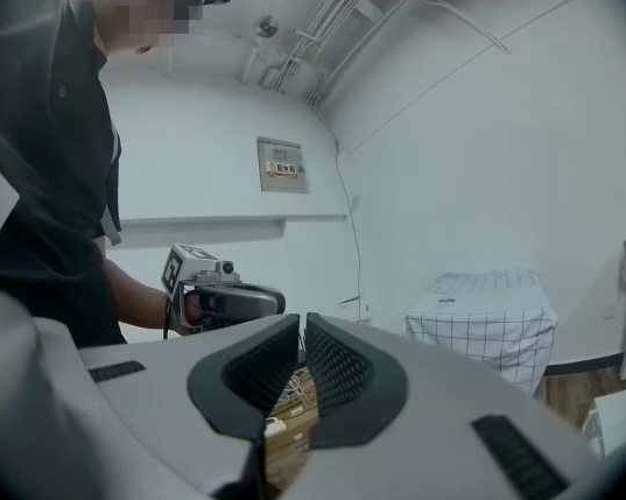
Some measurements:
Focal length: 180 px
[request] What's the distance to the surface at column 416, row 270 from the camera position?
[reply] about 125.3 cm
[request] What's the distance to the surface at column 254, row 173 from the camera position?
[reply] about 125.2 cm
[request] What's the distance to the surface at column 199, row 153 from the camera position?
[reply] about 104.2 cm
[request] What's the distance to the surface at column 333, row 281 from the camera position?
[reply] about 151.3 cm
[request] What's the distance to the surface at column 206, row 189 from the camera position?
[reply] about 104.6 cm
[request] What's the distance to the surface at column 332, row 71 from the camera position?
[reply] about 143.3 cm
